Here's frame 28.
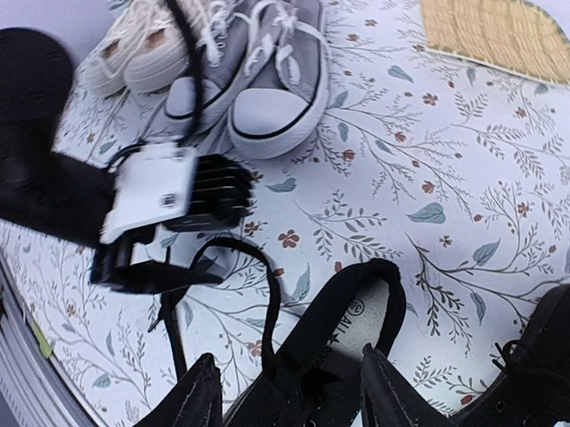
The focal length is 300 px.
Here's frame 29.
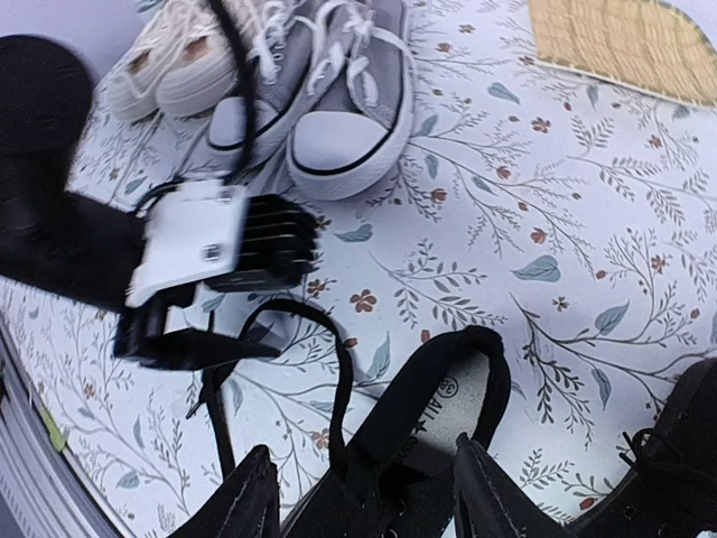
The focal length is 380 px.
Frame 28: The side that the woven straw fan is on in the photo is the right.
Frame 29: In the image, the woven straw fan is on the right.
